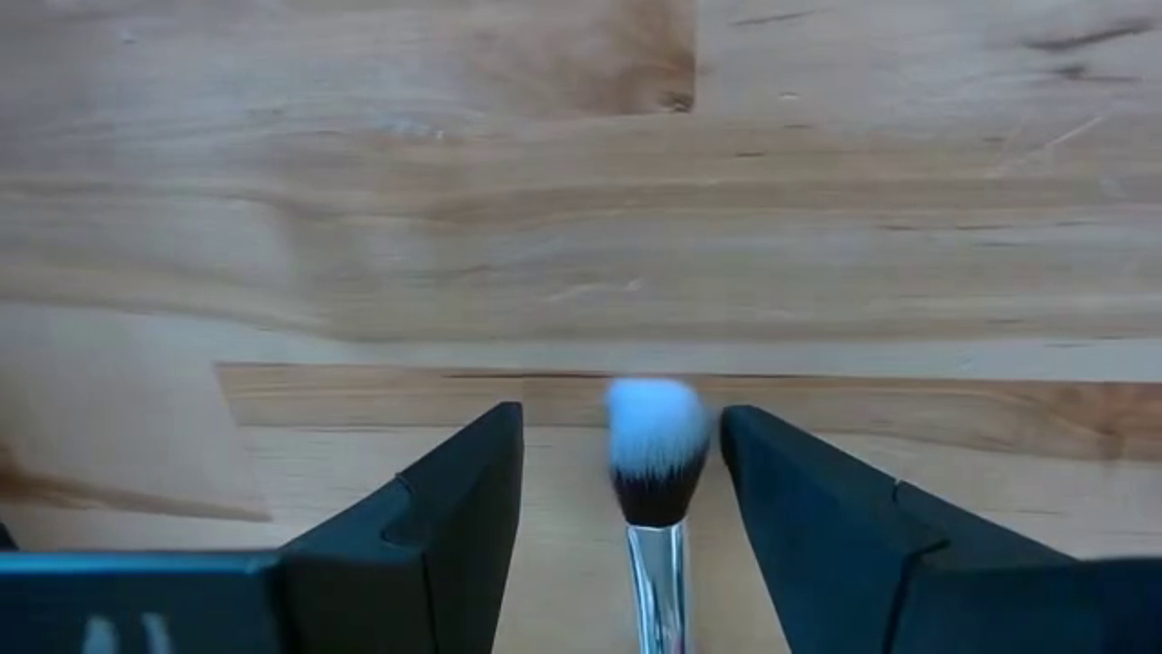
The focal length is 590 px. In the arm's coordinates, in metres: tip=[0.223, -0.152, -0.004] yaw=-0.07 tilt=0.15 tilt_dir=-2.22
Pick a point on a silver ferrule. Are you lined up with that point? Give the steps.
Silver ferrule: at (659, 565)
Where the gripper would land: (638, 434)
Offset right in the picture ≈ 0.005 m
Offset up in the picture ≈ -0.026 m
Picture right, in the arm's axes = (cos(yaw), sin(yaw)) = (cos(-0.07), sin(-0.07)) = (0.998, -0.070)
Picture up, in the arm's axes = (-sin(yaw), cos(yaw)) = (0.070, 0.998)
Move = offset right × picture right + offset up × picture up = 0.005 × (0.998, -0.070) + (-0.026) × (0.070, 0.998) = (0.003, -0.026) m
Target = tip + move = (0.223, -0.152) + (0.003, -0.026) = (0.226, -0.178) m
Length of the move = √(0.003² + (-0.026)²) = 0.026 m
Lined up (within 0.02 m)? 0.026 ≥ 0.02, so no
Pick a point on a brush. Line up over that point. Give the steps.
Brush: at (659, 418)
Where the gripper would land: (638, 434)
Offset right in the picture ≈ 0.004 m
Offset up in the picture ≈ 0.006 m
Picture right, in the arm's axes = (cos(yaw), sin(yaw)) = (cos(-0.07), sin(-0.07)) = (0.998, -0.070)
Picture up, in the arm's axes = (-sin(yaw), cos(yaw)) = (0.070, 0.998)
Move = offset right × picture right + offset up × picture up = 0.004 × (0.998, -0.070) + 0.006 × (0.070, 0.998) = (0.004, 0.006) m
Target = tip + move = (0.223, -0.152) + (0.004, 0.006) = (0.227, -0.146) m
Length of the move = √(0.004² + 0.006²) = 0.007 m
Lined up to begin with (within 0.02 m)? 0.007 < 0.02, so yes
